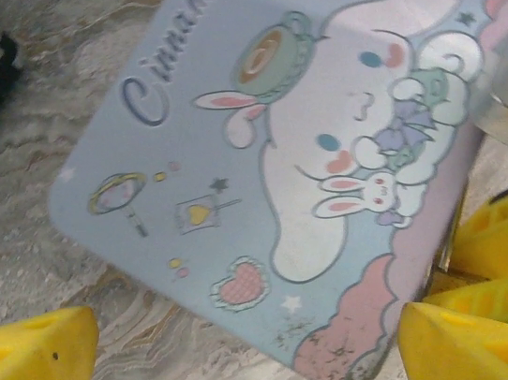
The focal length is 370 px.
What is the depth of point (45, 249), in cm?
20.9
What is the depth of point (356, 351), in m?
0.113
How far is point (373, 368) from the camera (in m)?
0.112
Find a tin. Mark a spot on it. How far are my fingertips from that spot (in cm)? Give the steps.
Where the fingertips would meet: at (245, 326), depth: about 9.3 cm
Tin: at (292, 151), depth: about 12.8 cm
Ahead = object depth - fingertip depth = 12.8 - 9.3 = 3.5 cm
Right of the fingertips: about 1.7 cm
Down from the fingertips: about -4.8 cm
Total distance = sqrt(ahead^2 + right^2 + down^2) = sqrt(3.5^2 + 1.7^2 + (-4.8)^2) = 6.2 cm
